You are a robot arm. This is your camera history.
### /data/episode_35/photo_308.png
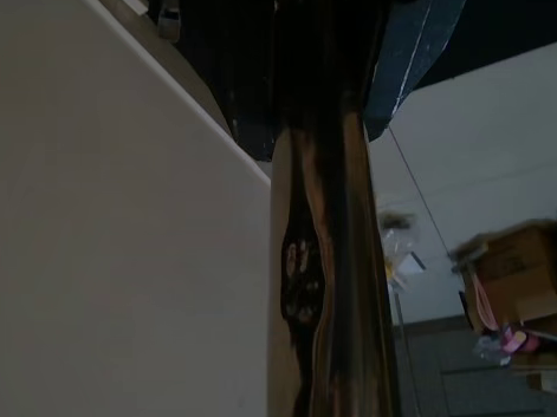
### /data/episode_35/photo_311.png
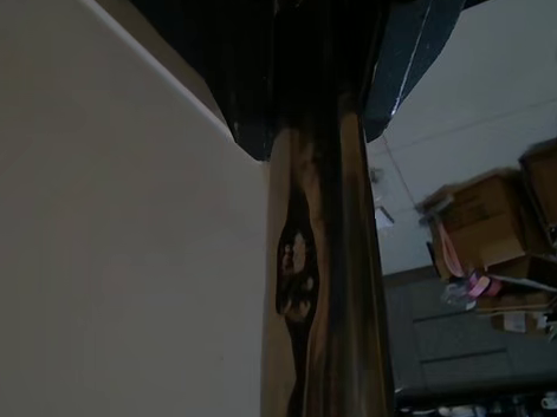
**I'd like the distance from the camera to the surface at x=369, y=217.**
72 millimeters

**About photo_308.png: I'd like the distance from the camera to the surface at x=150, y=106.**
807 millimeters

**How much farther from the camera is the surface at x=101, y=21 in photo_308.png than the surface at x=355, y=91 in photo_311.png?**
669 millimeters

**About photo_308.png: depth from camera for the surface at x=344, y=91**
74 millimeters

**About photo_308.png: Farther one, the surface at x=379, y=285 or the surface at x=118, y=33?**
the surface at x=118, y=33

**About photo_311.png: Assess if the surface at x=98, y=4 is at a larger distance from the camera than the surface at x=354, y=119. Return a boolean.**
true

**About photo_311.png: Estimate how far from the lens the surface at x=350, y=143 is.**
74 millimeters

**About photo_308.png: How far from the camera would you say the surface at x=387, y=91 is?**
78 millimeters

